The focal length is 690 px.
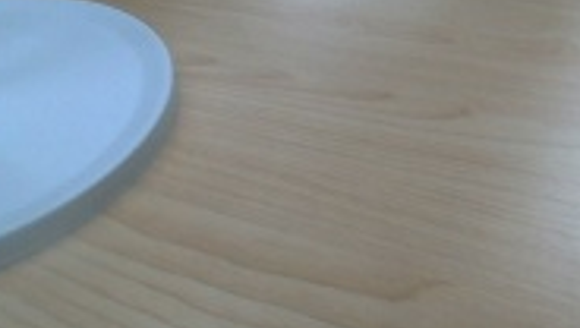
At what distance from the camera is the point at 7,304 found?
0.204 metres

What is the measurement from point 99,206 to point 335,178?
0.084 metres

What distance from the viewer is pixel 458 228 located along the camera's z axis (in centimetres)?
22.4

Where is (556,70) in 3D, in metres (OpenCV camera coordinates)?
(0.115, -0.040, 0.301)

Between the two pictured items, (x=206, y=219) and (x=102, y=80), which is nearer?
(x=206, y=219)

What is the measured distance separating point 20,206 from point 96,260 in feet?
0.103

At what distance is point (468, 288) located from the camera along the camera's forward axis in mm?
204

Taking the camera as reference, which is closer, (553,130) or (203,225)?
(203,225)

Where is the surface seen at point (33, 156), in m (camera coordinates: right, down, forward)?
(-0.093, -0.003, 0.245)

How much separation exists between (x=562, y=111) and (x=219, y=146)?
13.7 centimetres

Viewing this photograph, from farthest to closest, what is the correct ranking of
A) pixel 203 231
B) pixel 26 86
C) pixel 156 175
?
pixel 26 86, pixel 156 175, pixel 203 231

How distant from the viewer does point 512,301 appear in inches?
7.85

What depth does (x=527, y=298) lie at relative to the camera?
20.0 cm

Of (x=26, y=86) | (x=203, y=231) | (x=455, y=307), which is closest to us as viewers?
(x=455, y=307)

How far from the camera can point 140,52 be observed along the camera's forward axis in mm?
305

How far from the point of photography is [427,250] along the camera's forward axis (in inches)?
8.55

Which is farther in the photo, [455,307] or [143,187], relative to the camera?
[143,187]

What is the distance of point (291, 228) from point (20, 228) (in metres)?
0.087

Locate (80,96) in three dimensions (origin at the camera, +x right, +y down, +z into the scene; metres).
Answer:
(-0.085, -0.027, 0.277)

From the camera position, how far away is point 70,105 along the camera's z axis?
272mm

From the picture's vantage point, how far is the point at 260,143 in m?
0.268

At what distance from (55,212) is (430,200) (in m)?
0.126

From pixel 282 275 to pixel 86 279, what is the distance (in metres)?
0.062
